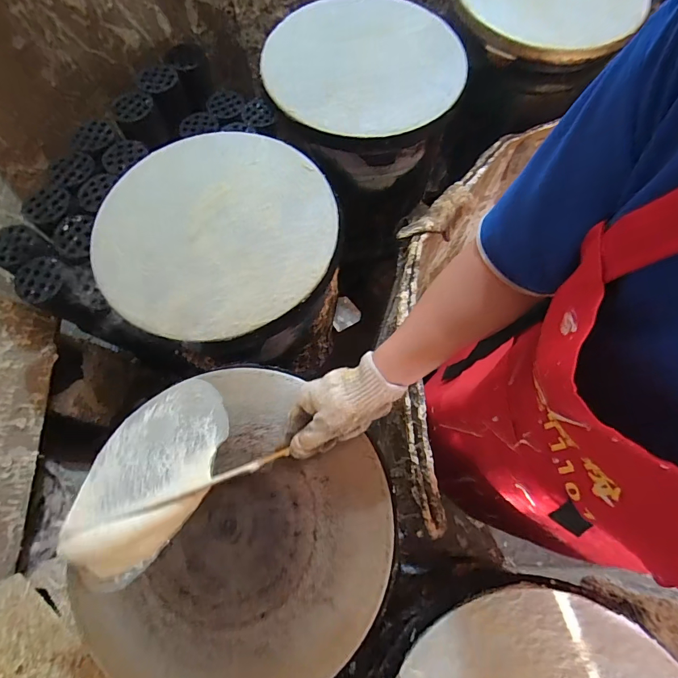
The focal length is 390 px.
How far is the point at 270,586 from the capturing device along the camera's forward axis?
444 mm

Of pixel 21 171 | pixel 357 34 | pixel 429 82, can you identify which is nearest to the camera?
pixel 429 82

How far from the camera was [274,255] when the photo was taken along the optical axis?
595 millimetres

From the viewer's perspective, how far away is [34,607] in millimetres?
590

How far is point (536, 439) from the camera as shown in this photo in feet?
1.340

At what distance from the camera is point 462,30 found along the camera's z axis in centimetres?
79.8

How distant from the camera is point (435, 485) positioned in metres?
0.579

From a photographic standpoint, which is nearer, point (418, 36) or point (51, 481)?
point (418, 36)

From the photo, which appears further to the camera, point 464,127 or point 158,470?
point 464,127

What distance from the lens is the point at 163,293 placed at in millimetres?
581

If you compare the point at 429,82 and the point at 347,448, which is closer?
the point at 347,448

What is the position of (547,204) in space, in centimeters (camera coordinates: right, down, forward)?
(15.7, -10.1, 29.2)

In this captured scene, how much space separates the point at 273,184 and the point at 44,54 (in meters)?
0.967

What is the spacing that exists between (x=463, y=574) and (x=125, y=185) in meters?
0.840

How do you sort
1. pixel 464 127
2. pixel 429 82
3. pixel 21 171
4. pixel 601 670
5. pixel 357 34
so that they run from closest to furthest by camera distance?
pixel 601 670 < pixel 429 82 < pixel 357 34 < pixel 464 127 < pixel 21 171

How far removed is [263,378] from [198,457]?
0.127m

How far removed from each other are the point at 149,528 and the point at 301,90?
0.735 metres

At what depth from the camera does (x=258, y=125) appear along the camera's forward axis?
104.6 cm

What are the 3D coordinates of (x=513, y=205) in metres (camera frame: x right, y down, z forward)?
(0.146, -0.112, 0.326)

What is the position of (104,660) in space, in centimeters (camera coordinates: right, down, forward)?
(-25.2, 34.6, 41.8)

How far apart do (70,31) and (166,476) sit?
47.83 inches

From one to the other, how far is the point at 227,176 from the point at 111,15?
772mm

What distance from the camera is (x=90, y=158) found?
34.71 inches
